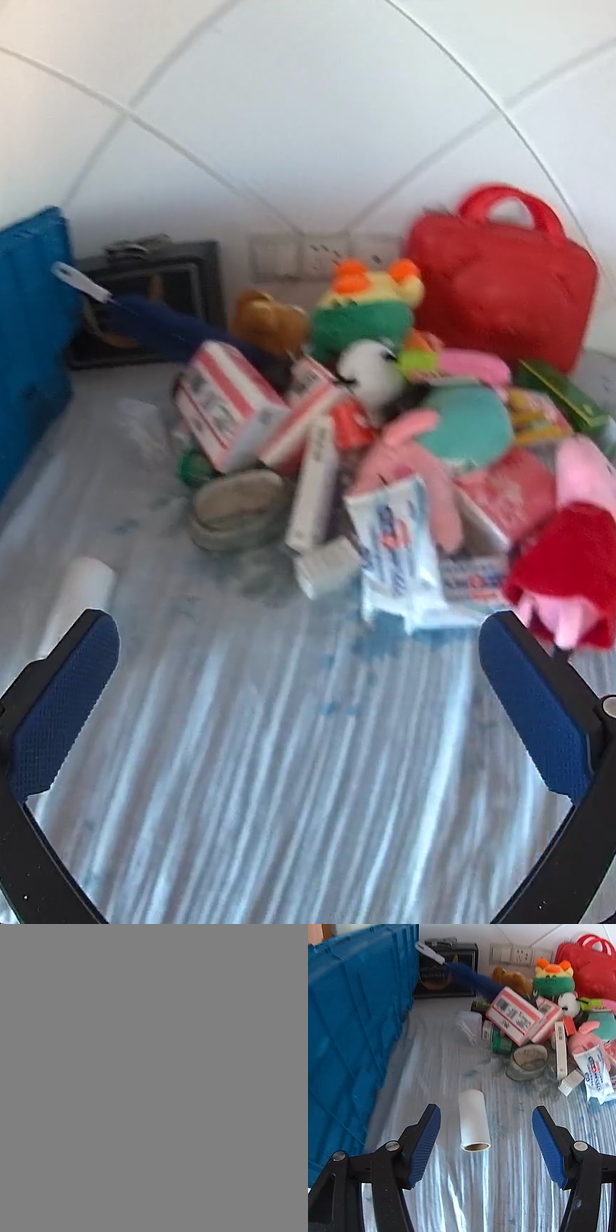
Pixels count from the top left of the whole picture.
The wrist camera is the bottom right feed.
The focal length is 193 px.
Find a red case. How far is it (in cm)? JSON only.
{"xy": [594, 970], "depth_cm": 55.5}
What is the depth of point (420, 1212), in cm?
21.2
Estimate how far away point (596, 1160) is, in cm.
6.3
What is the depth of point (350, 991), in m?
0.171
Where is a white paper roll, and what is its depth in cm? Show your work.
Position in the image: (474, 1120)
Endpoints: (459, 1121), (487, 1119)
Apparent size = √((487 - 459)² + (1121 - 1119)²) = 28 px
True size ≈ 4.7 cm
Depth = focal length × true size / apparent size = 193 × 4.7 / 28 = 32.4 cm
